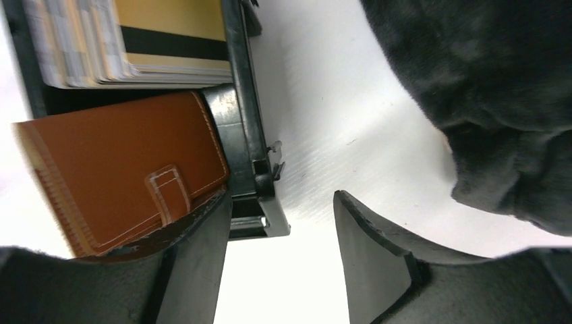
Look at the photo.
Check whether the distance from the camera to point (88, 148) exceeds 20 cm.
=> Nope.
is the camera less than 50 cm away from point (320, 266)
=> Yep.
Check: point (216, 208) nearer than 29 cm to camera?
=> Yep.
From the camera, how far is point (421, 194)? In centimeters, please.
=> The camera is 21.9 cm from point (421, 194).
